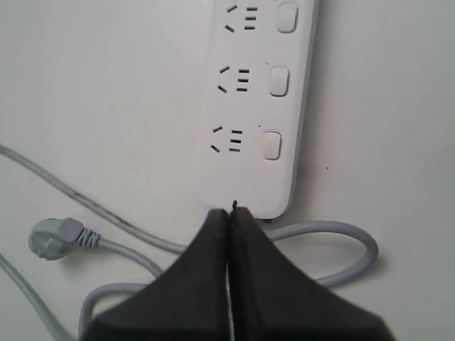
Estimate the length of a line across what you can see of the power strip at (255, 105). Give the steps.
Physical span ~ 6.9 cm
Endpoints: (203, 99), (304, 111)
Span in pixels = sqrt((304 - 203)**2 + (111 - 99)**2) = 102 px
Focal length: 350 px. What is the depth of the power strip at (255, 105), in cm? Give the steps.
Depth = focal length * physical span / span in pixels = 350 * 6.9 / 102 = 23.7 cm
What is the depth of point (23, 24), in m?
0.34
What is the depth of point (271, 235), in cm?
22.9
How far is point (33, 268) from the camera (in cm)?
32.7
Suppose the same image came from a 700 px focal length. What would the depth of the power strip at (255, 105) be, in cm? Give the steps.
Depth = focal length * physical span / span in pixels = 700 * 6.9 / 102 = 47.4 cm
